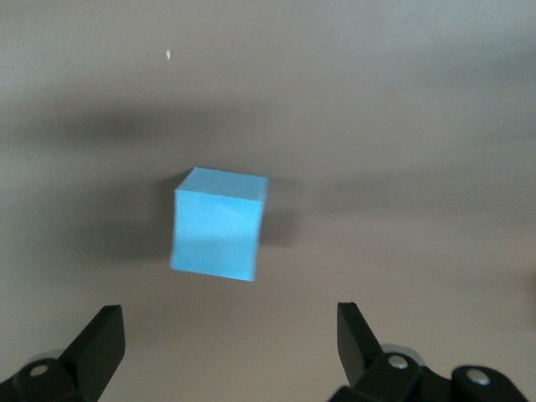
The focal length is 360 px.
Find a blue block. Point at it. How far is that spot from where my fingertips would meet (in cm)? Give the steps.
Where the fingertips would meet: at (230, 310), depth ≈ 16.4 cm
Blue block: at (218, 223), depth ≈ 23.4 cm
Ahead = object depth − fingertip depth = 23.4 − 16.4 = 7.0 cm
Right of the fingertips ≈ -1.3 cm
Down from the fingertips ≈ -3.1 cm
Straight-line distance = √(ahead² + right² + down²) = √(7.0² + (-1.3)² + (-3.1)²) = 7.8 cm
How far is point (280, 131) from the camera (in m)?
0.283
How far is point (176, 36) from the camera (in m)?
0.266
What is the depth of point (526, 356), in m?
0.333
